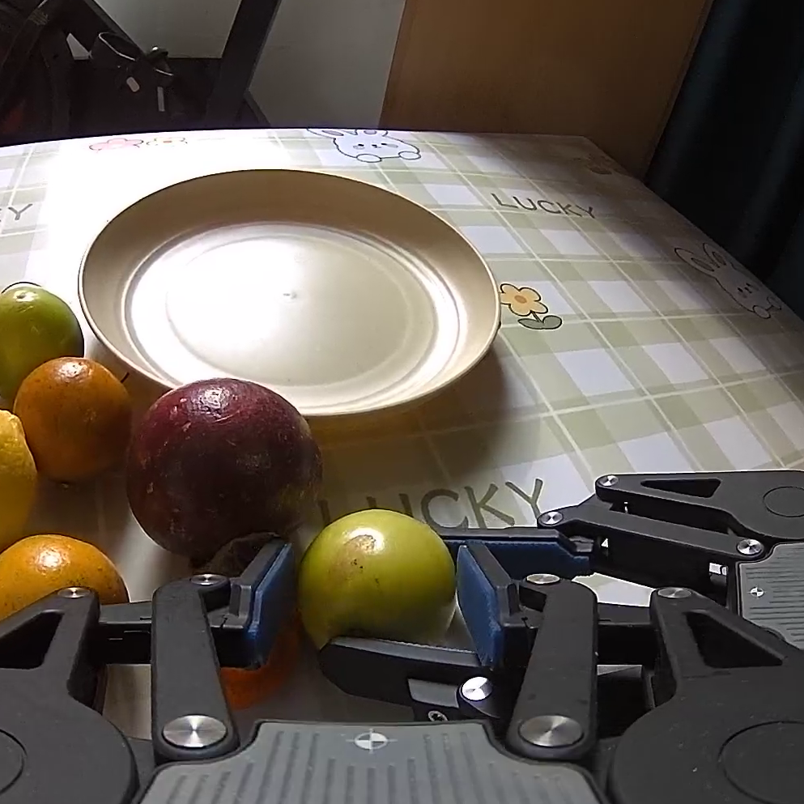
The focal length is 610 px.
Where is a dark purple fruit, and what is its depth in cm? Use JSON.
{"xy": [224, 461], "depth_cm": 15.7}
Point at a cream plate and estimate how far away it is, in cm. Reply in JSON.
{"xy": [324, 288], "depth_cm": 29.8}
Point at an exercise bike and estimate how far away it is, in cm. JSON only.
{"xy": [31, 62], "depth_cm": 86.8}
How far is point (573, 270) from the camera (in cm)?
36.9
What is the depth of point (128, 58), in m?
0.714
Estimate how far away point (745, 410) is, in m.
0.307
